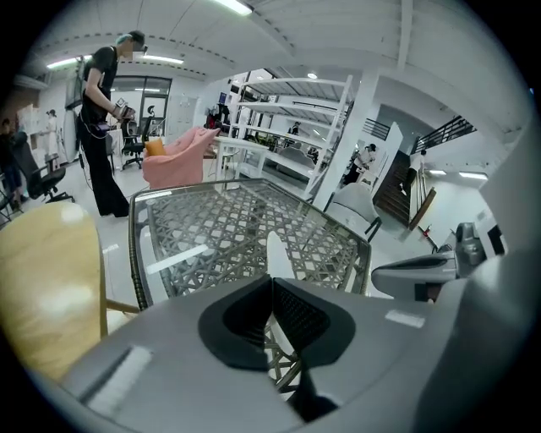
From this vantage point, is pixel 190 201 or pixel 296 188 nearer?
pixel 190 201

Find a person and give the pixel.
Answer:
(103, 127)

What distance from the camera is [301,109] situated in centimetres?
147.5

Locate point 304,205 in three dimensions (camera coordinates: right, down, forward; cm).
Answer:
(16.7, -3.9, 57.7)

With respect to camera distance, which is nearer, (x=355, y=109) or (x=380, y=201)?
(x=355, y=109)

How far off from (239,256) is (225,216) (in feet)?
0.476

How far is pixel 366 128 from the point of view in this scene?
15.035ft

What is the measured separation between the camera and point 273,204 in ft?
1.679

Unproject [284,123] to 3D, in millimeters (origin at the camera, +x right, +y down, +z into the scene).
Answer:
(1068, -6208, 7534)

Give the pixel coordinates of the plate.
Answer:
[276,251]

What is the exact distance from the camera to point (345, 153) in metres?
1.683

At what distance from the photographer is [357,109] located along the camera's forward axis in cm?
132.9

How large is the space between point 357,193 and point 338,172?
0.872 metres

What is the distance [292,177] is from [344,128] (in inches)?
51.83

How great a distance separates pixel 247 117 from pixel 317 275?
8.038 m

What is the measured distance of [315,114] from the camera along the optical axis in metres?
1.496

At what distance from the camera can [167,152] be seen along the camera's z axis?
1.134 m

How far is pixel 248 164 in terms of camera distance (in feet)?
9.796
